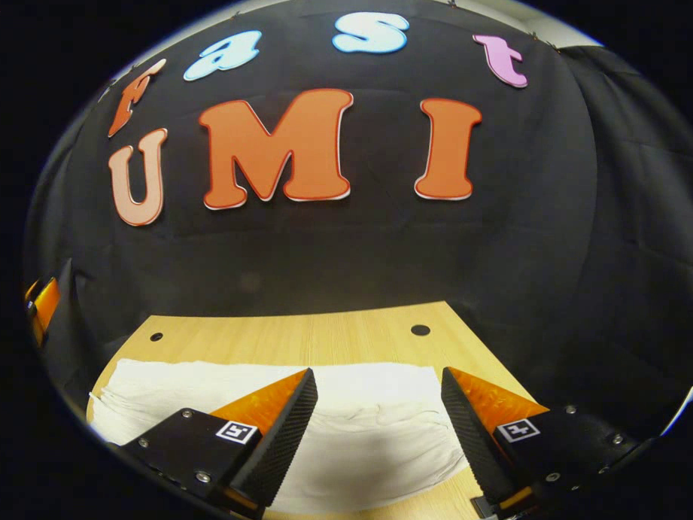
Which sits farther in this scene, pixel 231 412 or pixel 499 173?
pixel 499 173

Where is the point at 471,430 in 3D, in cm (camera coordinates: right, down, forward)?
(5.2, 8.6, 6.9)

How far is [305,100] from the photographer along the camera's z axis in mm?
415

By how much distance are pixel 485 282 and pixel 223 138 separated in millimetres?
892

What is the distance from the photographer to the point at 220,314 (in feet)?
2.20

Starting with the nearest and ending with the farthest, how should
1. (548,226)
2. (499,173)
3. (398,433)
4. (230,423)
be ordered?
(230,423) → (398,433) → (499,173) → (548,226)

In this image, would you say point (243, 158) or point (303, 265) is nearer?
point (243, 158)

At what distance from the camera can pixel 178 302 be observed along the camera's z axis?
0.63 metres

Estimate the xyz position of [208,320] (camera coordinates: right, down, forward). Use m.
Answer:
(-0.436, 0.203, 0.644)

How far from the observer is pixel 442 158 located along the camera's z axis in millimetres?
498

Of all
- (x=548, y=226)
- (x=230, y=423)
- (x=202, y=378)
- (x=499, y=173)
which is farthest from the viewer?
(x=548, y=226)

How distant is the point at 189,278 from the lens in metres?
0.61

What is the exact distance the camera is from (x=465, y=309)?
750 mm

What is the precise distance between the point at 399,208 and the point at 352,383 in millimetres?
456

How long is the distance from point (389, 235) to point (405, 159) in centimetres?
21.7

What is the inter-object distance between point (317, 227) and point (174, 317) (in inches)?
24.03

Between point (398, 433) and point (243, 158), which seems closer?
point (398, 433)

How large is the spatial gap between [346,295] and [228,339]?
36.4 centimetres

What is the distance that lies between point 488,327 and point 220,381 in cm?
82.2

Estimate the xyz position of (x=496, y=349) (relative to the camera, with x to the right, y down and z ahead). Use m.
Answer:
(0.527, 0.362, 0.680)

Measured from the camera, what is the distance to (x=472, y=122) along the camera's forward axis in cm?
44.4

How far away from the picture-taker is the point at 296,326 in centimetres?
63.0

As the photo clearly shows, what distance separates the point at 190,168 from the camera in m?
0.48
